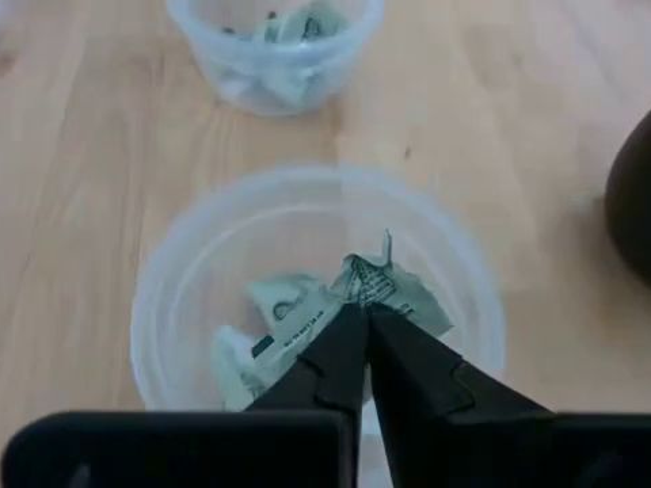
Query: the depth at the crumpled sachet at (x=385, y=282) in cm? Number only.
Result: 11.5
Query: how far away is point (x=94, y=377) from the camera in this shot
[cm] Number only.
Result: 16.0
Query: Pick the nearer of point (x=238, y=391) and point (x=392, y=149).
Result: point (x=238, y=391)
Query: How far does point (x=596, y=58) lie from the point of view of this shot in cm? Number only.
Result: 29.3
Query: What's the camera's distance to point (x=4, y=389) in cm? Number only.
Result: 15.5
